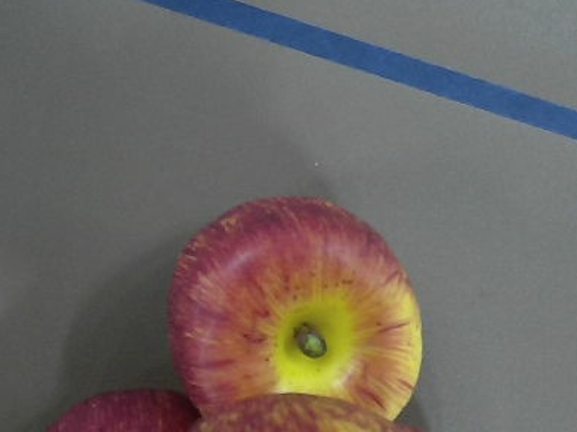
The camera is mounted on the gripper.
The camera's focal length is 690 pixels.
The spot at (42, 403) has a depth from the camera of 22.5 cm.
The photo places the spot at (139, 123) at a depth of 22.4 cm.
In the real scene, the spot at (139, 123) and the spot at (42, 403) are separated by 9.7 cm, point to point.
